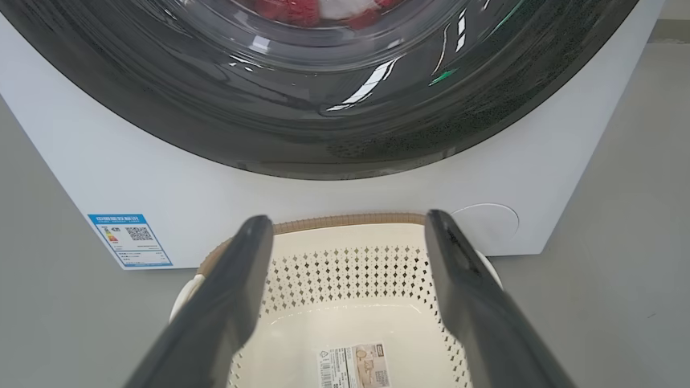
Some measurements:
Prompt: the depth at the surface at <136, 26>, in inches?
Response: It's roughly 11.5 in from the lens.

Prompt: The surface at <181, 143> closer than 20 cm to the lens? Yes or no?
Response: No.

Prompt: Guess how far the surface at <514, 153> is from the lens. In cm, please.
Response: It's 40.4 cm away.

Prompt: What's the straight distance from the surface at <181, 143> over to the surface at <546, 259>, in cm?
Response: Straight line: 49.8 cm.

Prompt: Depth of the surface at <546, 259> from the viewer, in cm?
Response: 55.7 cm or so.

